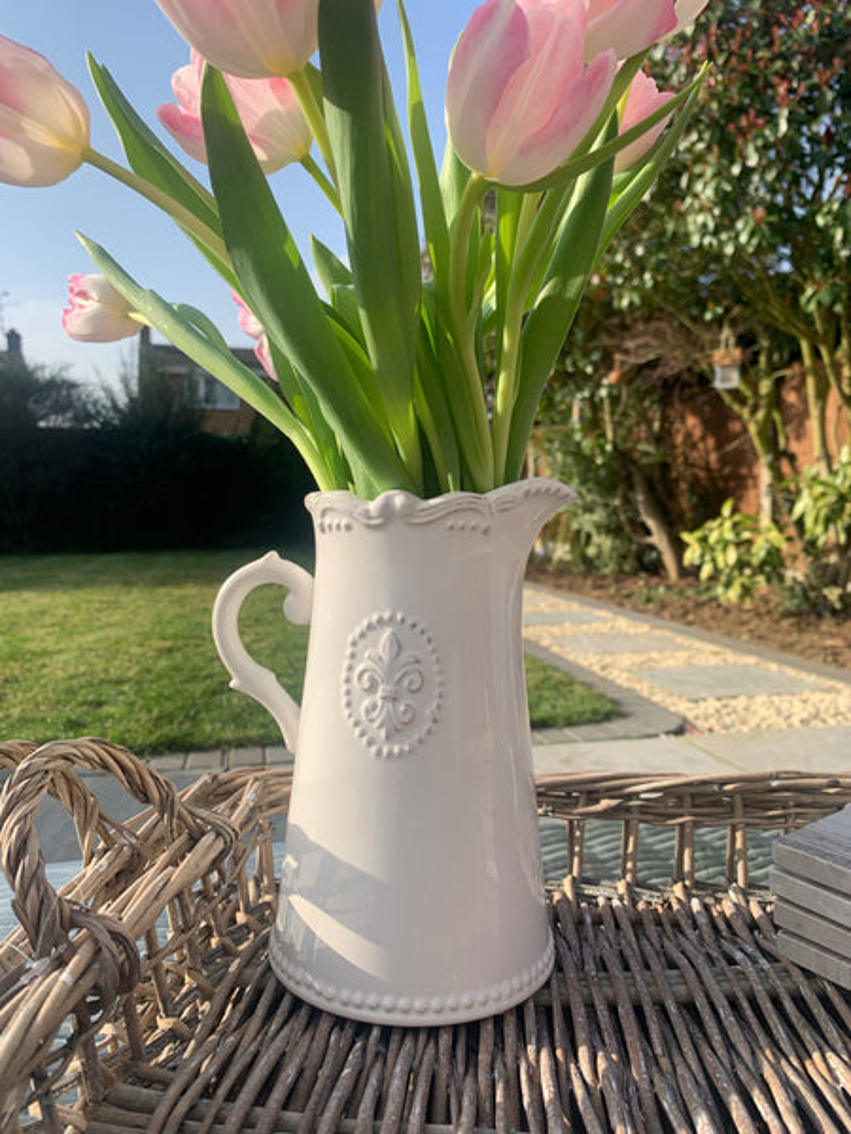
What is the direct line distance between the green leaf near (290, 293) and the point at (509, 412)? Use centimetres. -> 11.1
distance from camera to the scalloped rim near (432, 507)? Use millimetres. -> 509
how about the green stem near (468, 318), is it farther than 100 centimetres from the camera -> No.
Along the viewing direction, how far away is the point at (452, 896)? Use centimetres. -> 51.4
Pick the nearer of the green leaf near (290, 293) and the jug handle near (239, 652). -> green leaf
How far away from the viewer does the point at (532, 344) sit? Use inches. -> 21.5
